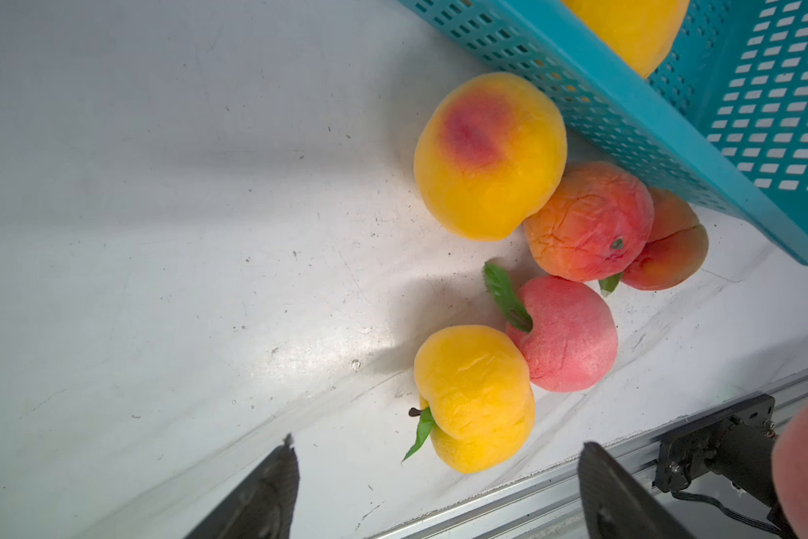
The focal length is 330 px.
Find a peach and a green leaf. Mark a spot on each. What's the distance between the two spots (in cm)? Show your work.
Peach: at (491, 142), depth ≈ 14.5 cm
Green leaf: at (495, 275), depth ≈ 23.4 cm
Offset in the image plane ≈ 6.0 cm
Depth offset = 23.4 - 14.5 = 8.9 cm
Total distance = √(offset in the image plane² + depth offset²) = √(6.0² + 8.9²) = 10.7 cm
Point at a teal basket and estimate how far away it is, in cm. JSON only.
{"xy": [754, 124], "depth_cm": 24.3}
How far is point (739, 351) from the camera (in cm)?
39.2
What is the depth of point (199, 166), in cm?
16.5
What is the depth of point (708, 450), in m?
0.381
